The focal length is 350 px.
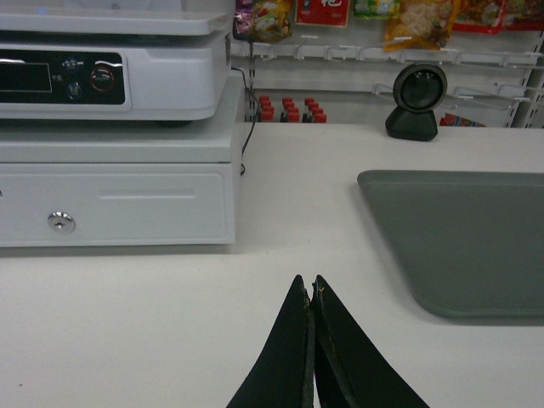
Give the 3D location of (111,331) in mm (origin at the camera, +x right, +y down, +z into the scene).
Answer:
(-121, 89, 248)

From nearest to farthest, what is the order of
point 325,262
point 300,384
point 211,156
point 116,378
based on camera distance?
point 300,384, point 116,378, point 211,156, point 325,262

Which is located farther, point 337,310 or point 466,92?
point 466,92

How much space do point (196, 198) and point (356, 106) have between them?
991mm

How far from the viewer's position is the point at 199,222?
1.005 ft

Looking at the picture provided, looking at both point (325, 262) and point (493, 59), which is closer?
point (325, 262)

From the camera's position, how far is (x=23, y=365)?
8.78 inches

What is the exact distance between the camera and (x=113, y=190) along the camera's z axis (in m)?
0.284

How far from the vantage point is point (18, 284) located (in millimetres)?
285

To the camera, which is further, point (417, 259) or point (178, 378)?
point (417, 259)

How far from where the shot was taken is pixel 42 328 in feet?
0.817

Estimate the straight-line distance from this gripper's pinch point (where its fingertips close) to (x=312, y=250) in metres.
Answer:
0.244

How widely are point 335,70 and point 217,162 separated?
94.4cm

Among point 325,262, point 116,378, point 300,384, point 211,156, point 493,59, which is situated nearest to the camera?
point 300,384

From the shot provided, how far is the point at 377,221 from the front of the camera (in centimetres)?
38.5

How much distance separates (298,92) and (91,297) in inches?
39.39

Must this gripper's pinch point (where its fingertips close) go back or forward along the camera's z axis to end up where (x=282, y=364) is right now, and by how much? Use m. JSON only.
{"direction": "back", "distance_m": 0.035}

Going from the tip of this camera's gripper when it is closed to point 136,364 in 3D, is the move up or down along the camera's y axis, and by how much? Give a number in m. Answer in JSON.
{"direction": "down", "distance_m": 0.080}

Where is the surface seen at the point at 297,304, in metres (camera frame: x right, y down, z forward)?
(0.005, 0.023, 0.082)

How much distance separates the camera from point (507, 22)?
1.009 metres

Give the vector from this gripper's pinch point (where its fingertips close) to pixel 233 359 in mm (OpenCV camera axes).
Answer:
(-39, 79, 130)

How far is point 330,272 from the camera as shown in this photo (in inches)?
12.35

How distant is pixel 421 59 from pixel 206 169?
1.038 m

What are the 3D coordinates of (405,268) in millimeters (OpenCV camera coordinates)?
(116, 53, 310)

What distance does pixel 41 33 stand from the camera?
0.783 ft

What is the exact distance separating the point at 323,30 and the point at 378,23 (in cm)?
16.9

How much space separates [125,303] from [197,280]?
59 mm
